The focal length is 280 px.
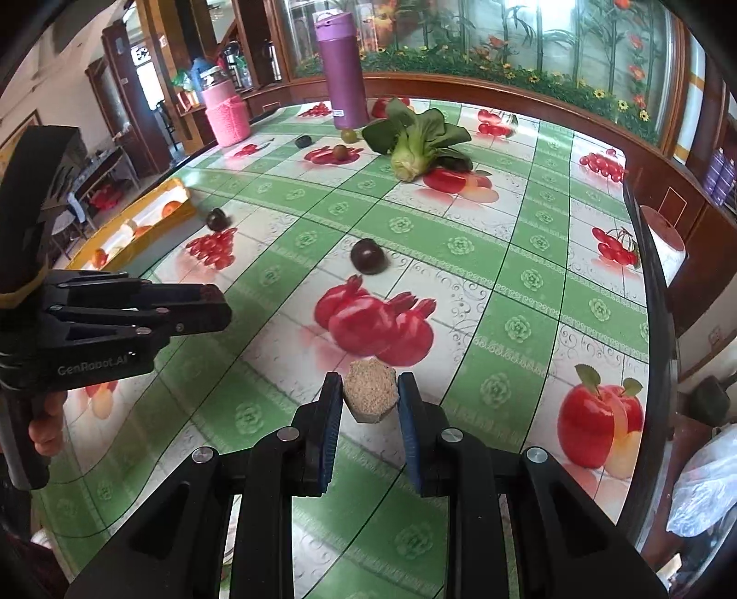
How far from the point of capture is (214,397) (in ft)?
0.563

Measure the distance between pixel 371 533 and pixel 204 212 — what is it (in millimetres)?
386

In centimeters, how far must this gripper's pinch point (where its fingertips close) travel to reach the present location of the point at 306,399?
5.7

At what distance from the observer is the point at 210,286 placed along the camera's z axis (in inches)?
6.64

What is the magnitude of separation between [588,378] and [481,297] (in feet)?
0.334

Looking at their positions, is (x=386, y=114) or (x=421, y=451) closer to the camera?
(x=421, y=451)

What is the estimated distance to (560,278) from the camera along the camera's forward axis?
7.76 inches

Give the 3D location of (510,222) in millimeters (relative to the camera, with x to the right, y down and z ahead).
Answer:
(141, -83, 242)

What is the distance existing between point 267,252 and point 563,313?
258 millimetres

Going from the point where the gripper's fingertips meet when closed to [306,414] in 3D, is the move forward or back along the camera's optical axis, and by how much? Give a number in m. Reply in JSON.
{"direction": "back", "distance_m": 0.041}

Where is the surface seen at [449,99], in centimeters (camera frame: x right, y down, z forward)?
(33.4, -82.8, 87.1)

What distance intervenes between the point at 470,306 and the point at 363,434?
0.113 meters

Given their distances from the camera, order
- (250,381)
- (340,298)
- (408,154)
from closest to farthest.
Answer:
(250,381) < (340,298) < (408,154)

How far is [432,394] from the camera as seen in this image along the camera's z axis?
0.526 ft

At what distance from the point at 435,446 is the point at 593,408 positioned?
14.8 centimetres

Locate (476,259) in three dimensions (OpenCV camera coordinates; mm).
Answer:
(91, -39, 217)

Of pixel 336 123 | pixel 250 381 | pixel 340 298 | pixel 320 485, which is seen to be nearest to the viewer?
pixel 320 485

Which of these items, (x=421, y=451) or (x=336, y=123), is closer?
(x=421, y=451)

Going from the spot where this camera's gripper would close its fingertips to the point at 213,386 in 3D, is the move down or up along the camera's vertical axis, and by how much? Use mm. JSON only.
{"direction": "down", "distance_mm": 20}

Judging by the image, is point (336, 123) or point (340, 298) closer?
point (340, 298)

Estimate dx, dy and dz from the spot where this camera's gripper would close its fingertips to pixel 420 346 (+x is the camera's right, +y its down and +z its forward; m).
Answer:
(0.034, -0.011, 0.051)

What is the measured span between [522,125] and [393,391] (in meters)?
0.452

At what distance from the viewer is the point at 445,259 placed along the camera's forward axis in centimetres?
22.1

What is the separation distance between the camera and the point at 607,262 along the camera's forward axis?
0.654ft

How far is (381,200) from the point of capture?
0.905 ft

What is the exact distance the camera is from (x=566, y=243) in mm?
219

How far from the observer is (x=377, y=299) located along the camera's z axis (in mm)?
205
